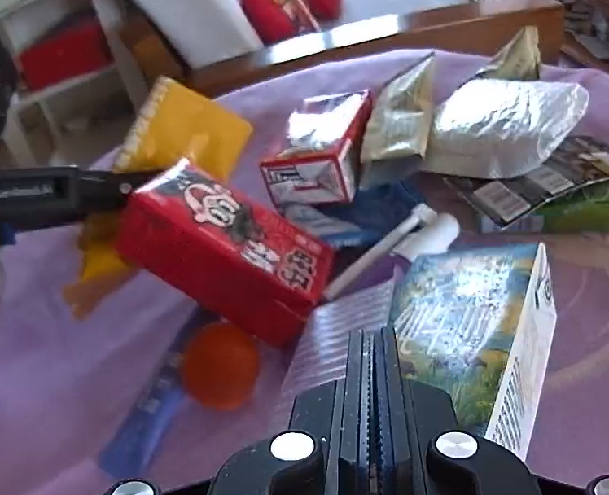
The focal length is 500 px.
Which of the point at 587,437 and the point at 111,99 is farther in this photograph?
the point at 111,99

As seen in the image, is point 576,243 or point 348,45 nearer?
point 576,243

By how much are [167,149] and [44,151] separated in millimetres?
1434

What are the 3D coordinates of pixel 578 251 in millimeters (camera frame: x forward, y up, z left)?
(226, -3, -136)

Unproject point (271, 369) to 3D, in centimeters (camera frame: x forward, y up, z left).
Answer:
(21.8, -5.3, 1.5)

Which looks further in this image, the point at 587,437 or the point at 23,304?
the point at 23,304

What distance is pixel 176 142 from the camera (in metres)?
0.250

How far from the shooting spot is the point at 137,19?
854 millimetres

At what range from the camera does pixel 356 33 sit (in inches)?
34.90

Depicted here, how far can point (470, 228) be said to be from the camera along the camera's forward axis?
25.2 cm

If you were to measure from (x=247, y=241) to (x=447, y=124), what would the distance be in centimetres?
13.7

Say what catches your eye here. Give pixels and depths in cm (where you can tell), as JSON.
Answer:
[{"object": "blue wrapper", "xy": [147, 425], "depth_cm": 20.3}, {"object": "blue-green milk carton", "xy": [473, 326], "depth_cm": 14.4}, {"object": "red cartoon carton", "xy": [229, 253], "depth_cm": 19.3}, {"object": "clear ribbed plastic sheet", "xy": [335, 343]}]

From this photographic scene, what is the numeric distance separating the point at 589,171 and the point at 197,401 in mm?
222

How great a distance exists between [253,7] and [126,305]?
93.4 cm

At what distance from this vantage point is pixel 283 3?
41.24 inches

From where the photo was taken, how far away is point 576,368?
185mm

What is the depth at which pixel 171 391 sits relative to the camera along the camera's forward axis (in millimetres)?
211

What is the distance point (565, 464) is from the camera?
0.519ft
